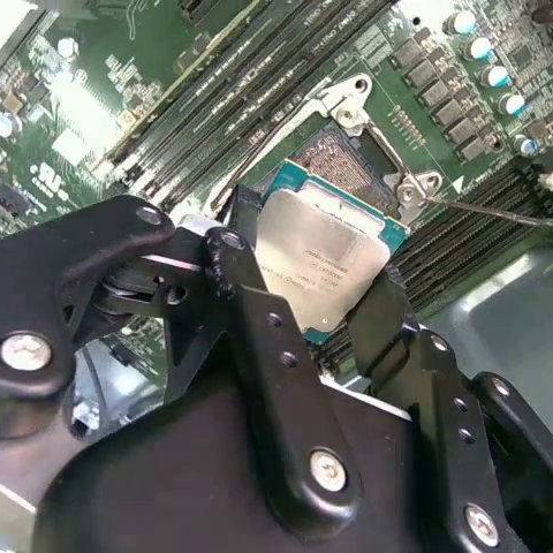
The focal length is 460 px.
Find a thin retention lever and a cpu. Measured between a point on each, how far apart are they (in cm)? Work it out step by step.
Thin retention lever: at (491, 210), depth ≈ 21.7 cm
Cpu: at (324, 259), depth ≈ 14.5 cm
Difference in the image plane ≈ 9.0 cm
Depth difference = 21.7 - 14.5 = 7.2 cm
Total distance = sqrt(difference in the image plane^2 + depth difference^2) = sqrt(9.0^2 + 7.2^2) = 11.5 cm
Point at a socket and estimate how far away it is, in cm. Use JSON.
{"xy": [335, 156], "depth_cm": 20.8}
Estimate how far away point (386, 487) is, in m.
0.075
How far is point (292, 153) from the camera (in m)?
0.209
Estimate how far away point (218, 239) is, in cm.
11.2
